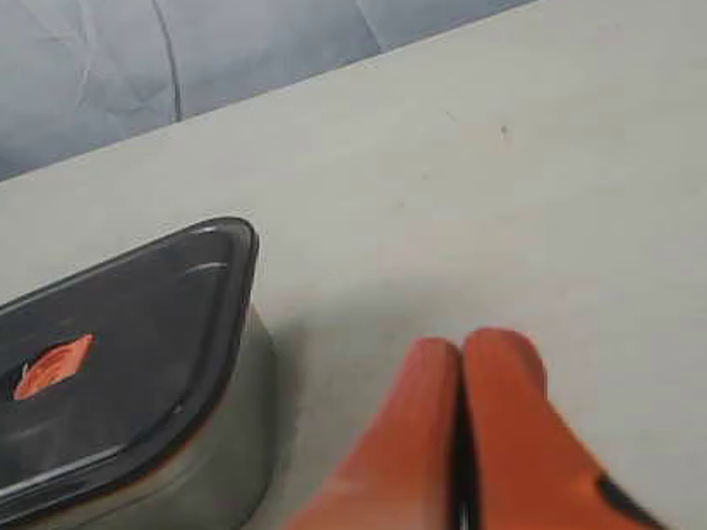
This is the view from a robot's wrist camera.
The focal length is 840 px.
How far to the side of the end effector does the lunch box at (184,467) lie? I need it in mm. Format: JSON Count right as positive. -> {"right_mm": -101}
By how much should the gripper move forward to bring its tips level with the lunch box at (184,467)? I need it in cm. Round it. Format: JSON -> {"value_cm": 16}
